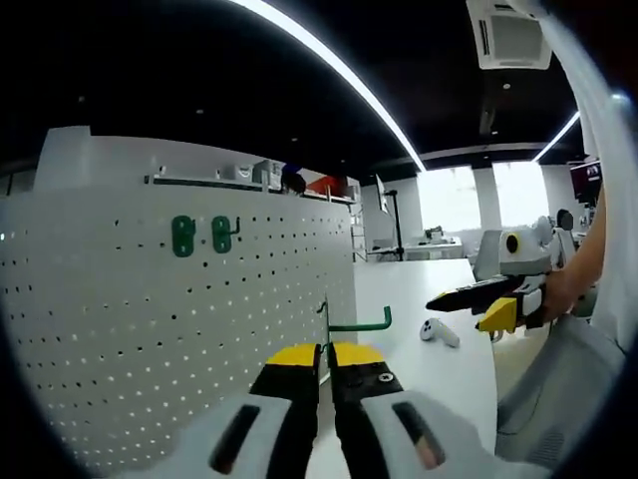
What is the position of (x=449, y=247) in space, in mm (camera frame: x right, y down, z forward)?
(2039, 65, 2938)

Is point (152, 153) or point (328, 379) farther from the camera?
point (152, 153)

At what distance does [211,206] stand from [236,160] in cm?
316.7

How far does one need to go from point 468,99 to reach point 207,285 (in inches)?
154.66

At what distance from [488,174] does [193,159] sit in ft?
21.27

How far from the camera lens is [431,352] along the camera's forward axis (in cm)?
41.6

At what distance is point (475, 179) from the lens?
4329 millimetres

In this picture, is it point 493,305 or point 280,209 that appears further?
point 280,209

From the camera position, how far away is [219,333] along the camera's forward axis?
0.721 feet

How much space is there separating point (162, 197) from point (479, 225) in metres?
5.92

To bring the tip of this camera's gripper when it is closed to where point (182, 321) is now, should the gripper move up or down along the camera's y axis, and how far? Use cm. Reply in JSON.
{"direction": "down", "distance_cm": 3.5}

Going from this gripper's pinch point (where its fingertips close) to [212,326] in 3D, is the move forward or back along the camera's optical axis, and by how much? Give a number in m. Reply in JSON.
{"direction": "forward", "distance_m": 0.090}

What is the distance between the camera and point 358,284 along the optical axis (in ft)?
4.06

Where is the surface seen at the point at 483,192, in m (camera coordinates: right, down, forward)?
(4.264, -1.360, 4.208)

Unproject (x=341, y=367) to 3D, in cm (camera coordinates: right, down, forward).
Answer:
(0.8, 5.1, 7.6)

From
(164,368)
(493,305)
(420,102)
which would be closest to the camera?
(493,305)

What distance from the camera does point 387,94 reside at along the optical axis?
238.5 cm

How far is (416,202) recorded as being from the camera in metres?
5.14

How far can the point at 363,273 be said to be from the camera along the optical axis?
5.067 feet

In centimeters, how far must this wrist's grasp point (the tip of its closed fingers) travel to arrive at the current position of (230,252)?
16.7

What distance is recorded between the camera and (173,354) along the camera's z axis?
16.7 cm

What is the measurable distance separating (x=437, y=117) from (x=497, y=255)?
3271 mm

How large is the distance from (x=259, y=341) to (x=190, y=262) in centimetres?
14.7

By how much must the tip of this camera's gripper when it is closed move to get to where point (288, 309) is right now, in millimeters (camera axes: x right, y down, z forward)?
(-50, 53, 195)

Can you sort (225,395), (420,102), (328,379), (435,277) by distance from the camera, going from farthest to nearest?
(420,102) → (435,277) → (328,379) → (225,395)

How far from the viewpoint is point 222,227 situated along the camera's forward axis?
0.775ft

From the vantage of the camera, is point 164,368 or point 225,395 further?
point 225,395
